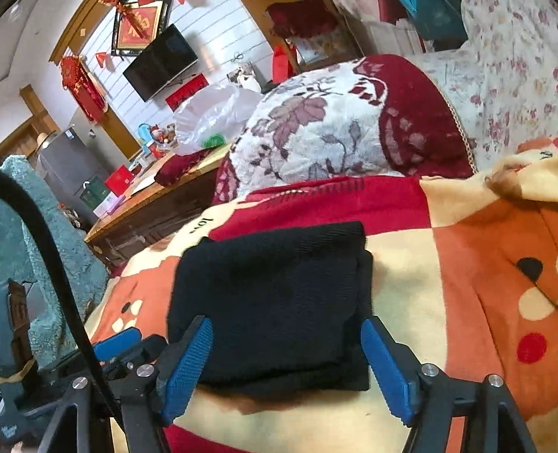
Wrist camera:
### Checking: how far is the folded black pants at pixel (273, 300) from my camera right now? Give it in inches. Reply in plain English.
The distance between the camera and the folded black pants at pixel (273, 300) comes out to 7.2 inches.

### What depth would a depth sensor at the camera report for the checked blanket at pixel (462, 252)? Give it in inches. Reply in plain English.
From where the picture was taken, the checked blanket at pixel (462, 252) is about 7.5 inches away.

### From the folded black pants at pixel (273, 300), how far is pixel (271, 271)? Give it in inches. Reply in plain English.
The segment joining the folded black pants at pixel (273, 300) and pixel (271, 271) has a length of 0.9 inches.

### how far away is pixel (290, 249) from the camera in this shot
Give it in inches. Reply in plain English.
Seen from the camera, pixel (290, 249) lies at a depth of 7.4 inches.

